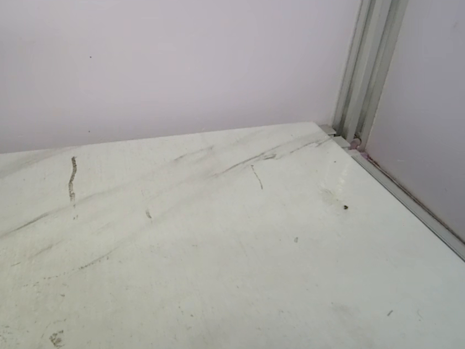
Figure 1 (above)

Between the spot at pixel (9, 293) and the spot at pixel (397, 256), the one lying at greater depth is the spot at pixel (397, 256).
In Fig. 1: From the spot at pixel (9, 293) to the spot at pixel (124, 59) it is 242 millimetres.
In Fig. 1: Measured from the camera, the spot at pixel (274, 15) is 409 millimetres away.
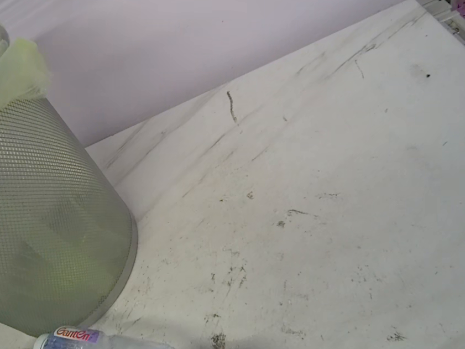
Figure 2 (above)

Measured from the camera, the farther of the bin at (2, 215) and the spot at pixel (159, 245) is the spot at pixel (159, 245).
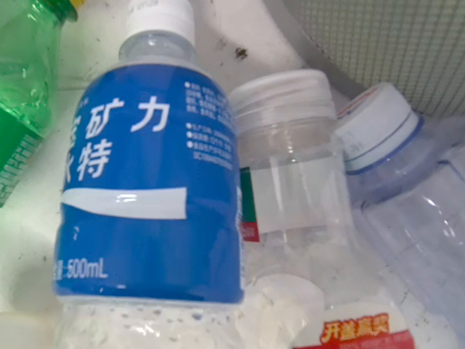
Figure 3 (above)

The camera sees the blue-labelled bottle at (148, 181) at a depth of 106 millimetres.
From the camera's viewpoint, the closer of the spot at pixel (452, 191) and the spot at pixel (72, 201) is the spot at pixel (72, 201).
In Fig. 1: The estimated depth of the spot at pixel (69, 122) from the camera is 384 millimetres.
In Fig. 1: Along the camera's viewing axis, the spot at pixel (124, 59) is 374 millimetres out.
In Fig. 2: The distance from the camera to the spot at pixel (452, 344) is 335 millimetres.
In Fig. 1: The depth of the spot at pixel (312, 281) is 268 millimetres.
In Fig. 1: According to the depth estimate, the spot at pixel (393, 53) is 444 millimetres from the camera.
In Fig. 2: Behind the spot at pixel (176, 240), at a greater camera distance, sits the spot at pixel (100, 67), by 108 millimetres.
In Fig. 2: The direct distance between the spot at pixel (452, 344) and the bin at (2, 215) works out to 381 millimetres.
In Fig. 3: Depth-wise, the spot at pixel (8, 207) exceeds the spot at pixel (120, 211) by 53 millimetres.
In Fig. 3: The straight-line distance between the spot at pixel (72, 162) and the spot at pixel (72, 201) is 14 millimetres.
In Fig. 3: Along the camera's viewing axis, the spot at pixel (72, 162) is 117 millimetres out.
